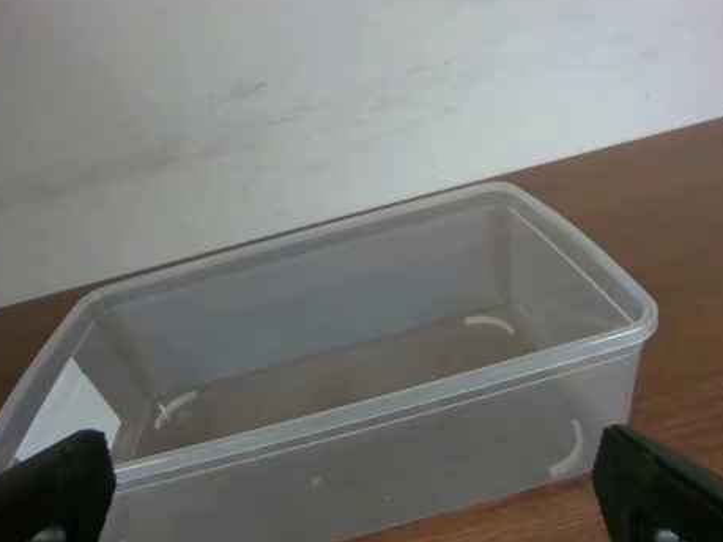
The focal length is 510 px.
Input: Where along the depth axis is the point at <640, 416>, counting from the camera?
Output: Somewhere near 29.0 centimeters.
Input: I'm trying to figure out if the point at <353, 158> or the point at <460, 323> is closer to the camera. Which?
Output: the point at <460, 323>
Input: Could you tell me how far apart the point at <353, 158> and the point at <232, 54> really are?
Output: I'd say 17.2 centimeters.
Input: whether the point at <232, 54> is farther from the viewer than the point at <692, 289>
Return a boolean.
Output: True
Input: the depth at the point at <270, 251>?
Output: It's roughly 35.9 centimeters from the lens.
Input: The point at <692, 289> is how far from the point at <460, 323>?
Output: The distance is about 16.9 centimeters.
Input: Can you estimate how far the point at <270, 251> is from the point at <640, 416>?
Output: Approximately 25.3 centimeters.
